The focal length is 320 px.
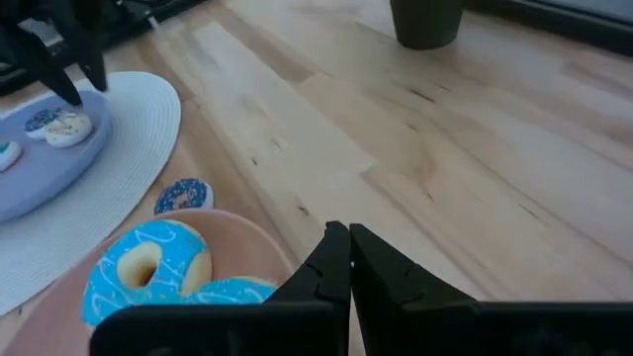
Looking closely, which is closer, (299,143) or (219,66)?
(299,143)

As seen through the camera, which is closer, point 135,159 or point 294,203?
point 294,203

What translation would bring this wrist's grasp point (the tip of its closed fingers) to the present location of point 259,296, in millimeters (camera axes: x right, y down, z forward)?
(-41, 43, 60)

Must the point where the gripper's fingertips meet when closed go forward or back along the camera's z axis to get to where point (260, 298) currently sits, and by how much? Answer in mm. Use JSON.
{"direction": "forward", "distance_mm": 59}

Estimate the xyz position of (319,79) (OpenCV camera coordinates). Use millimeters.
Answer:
(3, -108, 347)

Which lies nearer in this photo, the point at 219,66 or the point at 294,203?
the point at 294,203

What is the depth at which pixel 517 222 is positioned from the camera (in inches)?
7.94

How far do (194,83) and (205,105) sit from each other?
5.7cm

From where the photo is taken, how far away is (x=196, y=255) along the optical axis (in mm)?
202

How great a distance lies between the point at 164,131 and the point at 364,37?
252 mm

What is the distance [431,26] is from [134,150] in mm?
330

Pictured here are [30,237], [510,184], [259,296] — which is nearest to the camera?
[259,296]

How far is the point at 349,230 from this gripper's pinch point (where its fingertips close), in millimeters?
10

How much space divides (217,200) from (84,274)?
10.5 cm

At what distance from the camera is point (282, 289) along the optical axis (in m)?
0.064

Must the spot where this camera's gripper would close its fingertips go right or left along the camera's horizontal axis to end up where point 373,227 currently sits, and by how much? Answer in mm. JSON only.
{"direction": "right", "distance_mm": 28}

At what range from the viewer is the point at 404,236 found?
213 mm

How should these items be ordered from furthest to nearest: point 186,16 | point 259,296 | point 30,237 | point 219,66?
point 186,16
point 219,66
point 30,237
point 259,296

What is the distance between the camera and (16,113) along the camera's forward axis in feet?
1.319

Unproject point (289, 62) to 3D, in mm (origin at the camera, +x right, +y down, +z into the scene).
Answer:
(-34, -140, 384)

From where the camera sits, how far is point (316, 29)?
421 mm

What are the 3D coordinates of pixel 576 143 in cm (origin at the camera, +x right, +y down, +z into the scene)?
(18.4, -2.6, 22.7)

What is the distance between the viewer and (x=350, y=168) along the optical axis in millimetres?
260

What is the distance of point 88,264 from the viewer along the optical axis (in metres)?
0.227

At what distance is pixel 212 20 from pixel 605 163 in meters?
0.537

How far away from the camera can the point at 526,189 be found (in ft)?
0.703

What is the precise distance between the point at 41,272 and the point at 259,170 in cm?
19.6
